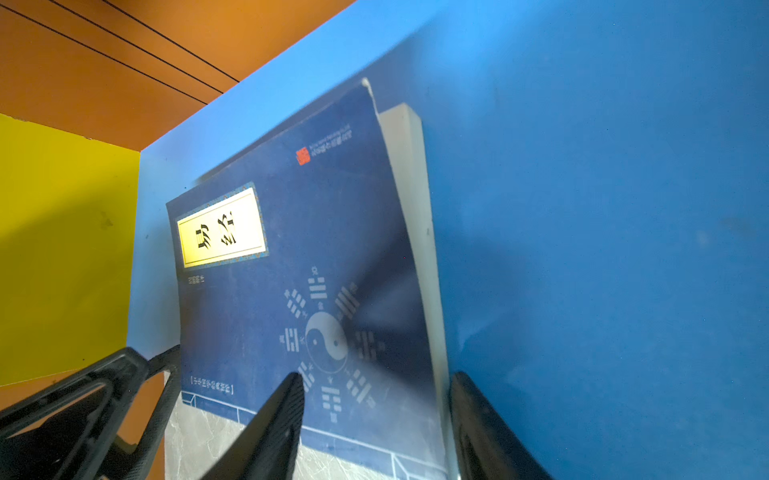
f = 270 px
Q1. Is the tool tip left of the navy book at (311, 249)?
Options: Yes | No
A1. No

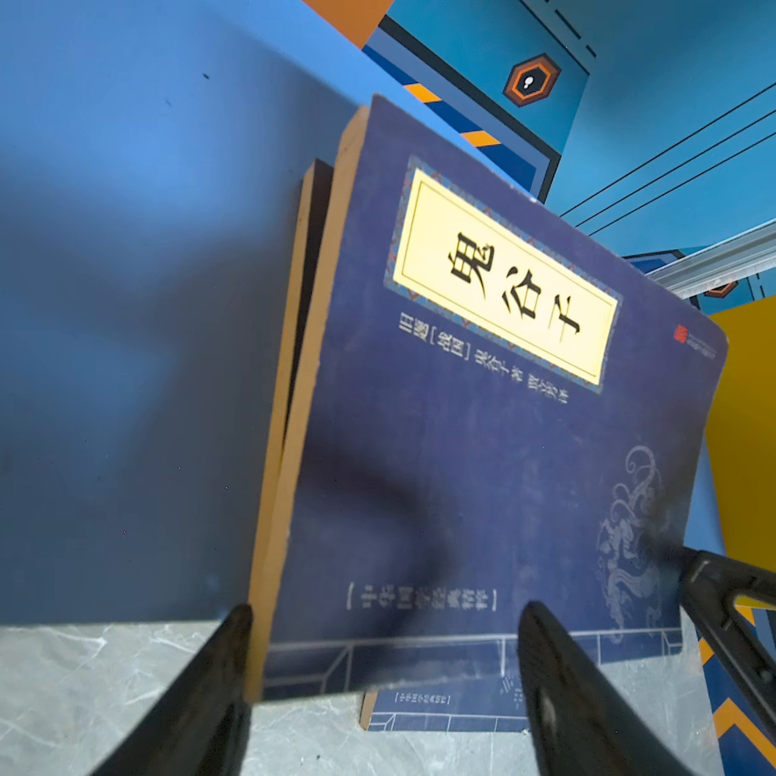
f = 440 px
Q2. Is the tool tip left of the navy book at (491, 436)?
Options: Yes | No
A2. Yes

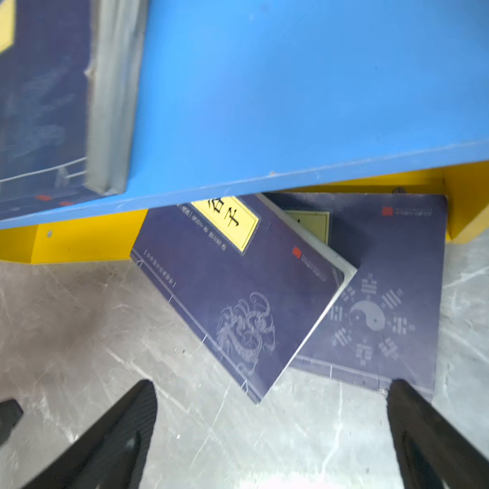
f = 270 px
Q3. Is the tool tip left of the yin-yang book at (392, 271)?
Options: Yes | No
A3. Yes

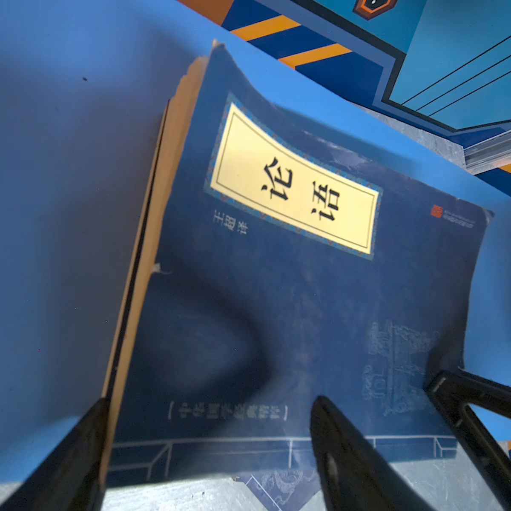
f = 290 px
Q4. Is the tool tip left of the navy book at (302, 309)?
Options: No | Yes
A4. Yes

